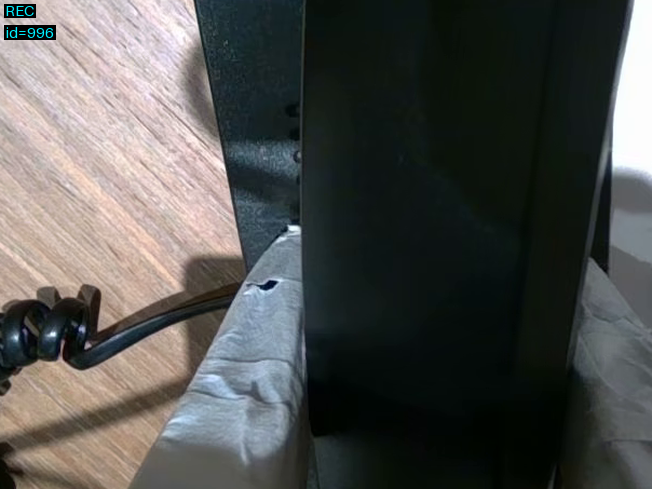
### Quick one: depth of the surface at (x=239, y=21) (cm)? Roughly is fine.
15

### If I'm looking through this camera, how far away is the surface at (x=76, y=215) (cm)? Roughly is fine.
18

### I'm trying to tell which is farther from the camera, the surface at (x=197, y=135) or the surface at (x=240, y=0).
surface at (x=197, y=135)

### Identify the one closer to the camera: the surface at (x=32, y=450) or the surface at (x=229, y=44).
surface at (x=229, y=44)

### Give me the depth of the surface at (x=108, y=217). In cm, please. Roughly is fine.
18

